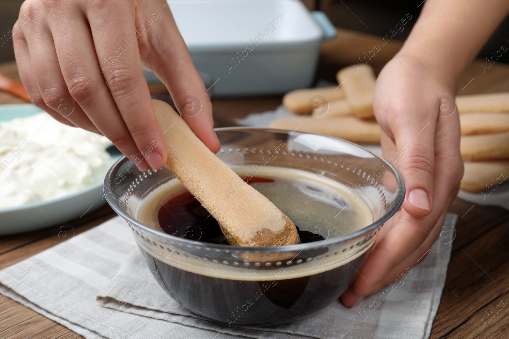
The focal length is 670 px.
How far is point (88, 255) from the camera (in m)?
0.458
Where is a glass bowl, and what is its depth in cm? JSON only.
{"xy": [263, 267], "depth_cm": 34.2}
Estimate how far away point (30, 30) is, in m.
0.376
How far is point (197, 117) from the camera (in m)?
0.419
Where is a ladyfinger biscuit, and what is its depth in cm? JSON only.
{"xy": [221, 188], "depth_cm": 37.8}
